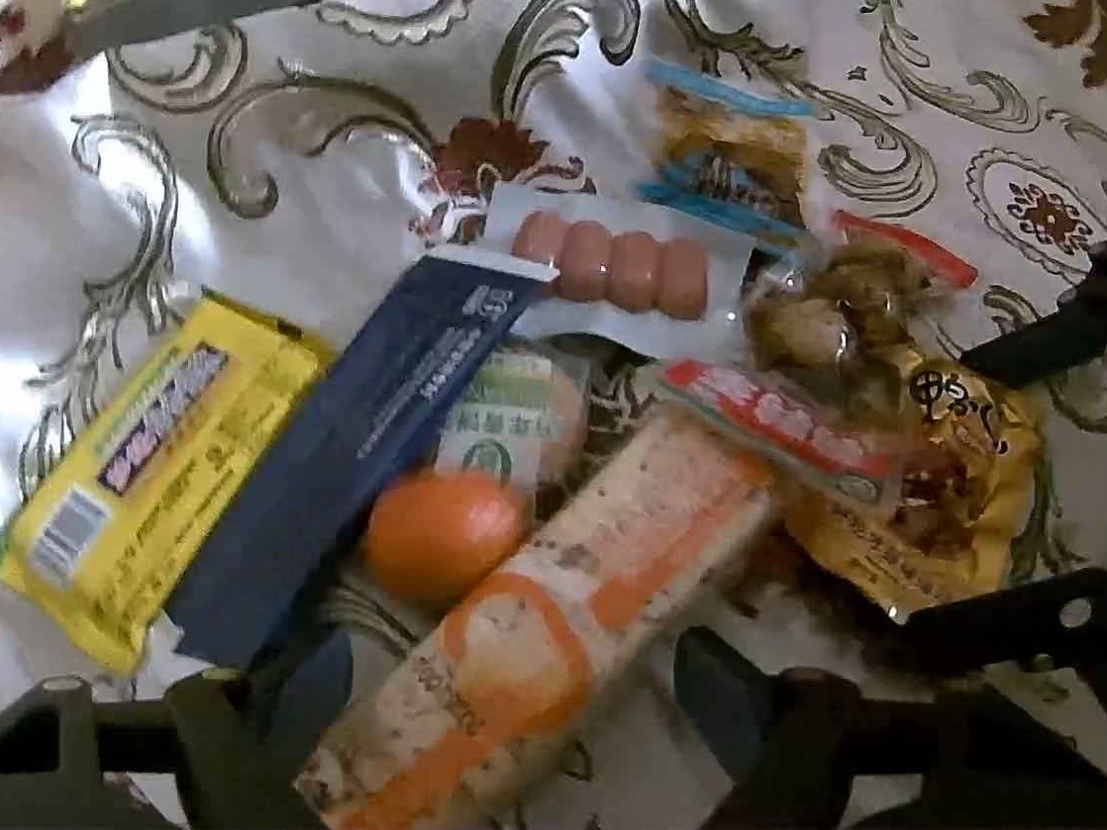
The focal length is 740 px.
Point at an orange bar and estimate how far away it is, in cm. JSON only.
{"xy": [539, 618], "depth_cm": 14.3}
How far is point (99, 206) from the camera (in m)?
0.189
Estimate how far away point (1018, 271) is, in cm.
22.1
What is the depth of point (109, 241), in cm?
19.5
